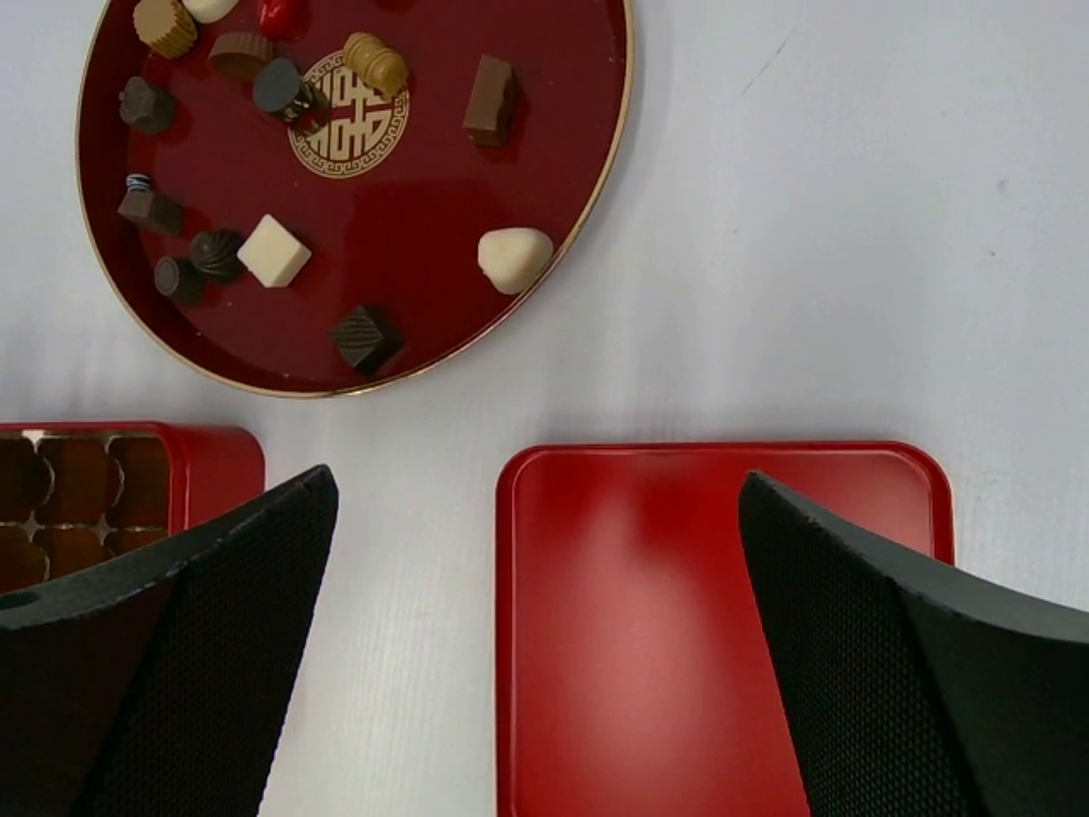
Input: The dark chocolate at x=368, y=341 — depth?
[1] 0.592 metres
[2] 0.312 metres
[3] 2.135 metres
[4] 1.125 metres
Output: 2
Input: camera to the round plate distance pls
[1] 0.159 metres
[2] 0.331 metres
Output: 2
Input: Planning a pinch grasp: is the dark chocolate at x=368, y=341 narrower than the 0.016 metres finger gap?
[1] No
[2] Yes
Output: 1
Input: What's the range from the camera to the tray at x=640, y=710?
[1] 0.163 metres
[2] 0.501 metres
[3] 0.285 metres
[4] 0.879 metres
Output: 3
